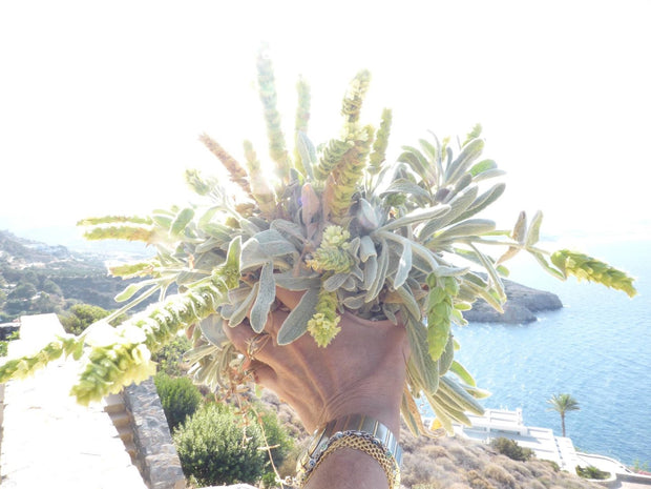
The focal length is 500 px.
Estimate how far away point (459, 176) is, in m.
0.40
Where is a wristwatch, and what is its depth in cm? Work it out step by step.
Position in the image: (352, 430)
Edges: (306, 449), (397, 439)
Span in pixels = √((397 - 306)² + (449 - 439)²) = 92 px
True span ≈ 5.8 cm
Depth = focal length × true span / span in pixels = 500 × 5.8 / 92 = 31.5 cm
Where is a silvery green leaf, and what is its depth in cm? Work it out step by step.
Position in the image: (421, 357)
Edges: (411, 318), (432, 391)
Span in pixels = √((432 - 411)² + (391 - 318)²) = 76 px
True span ≈ 5.1 cm
Depth = focal length × true span / span in pixels = 500 × 5.1 / 76 = 33.6 cm
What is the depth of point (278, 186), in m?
0.37
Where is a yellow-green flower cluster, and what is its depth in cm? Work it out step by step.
Position in the image: (350, 174)
Edges: (333, 220), (366, 126)
Span in pixels = √((366 - 333)² + (220 - 126)²) = 100 px
True span ≈ 6.0 cm
Depth = focal length × true span / span in pixels = 500 × 6.0 / 100 = 30.0 cm
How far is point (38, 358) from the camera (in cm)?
21.6
